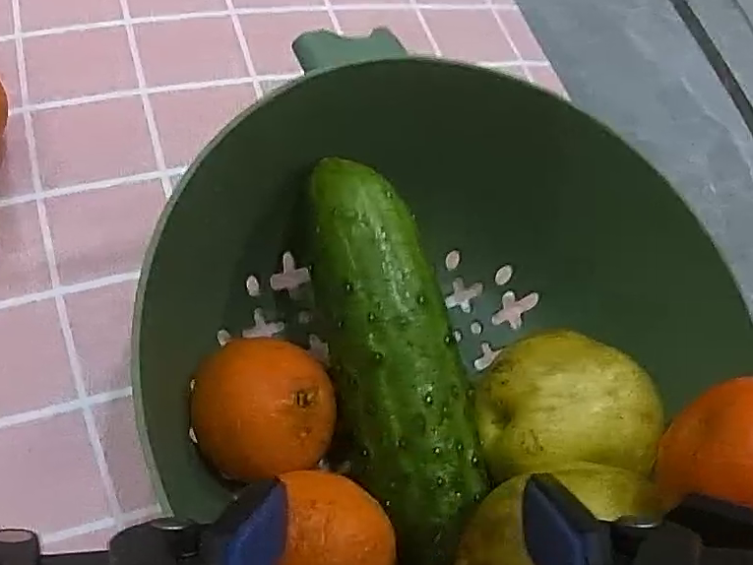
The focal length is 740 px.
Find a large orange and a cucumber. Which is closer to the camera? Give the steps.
Large orange: pixel (747, 443), depth ≈ 14.3 cm
Cucumber: pixel (403, 390), depth ≈ 20.7 cm
Depths: 14.3 < 20.7
Closer to the camera: large orange
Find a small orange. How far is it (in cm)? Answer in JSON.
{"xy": [338, 563], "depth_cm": 18.1}
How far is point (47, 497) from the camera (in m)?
0.200
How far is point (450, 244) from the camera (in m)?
0.281
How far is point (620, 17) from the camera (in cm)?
111.5
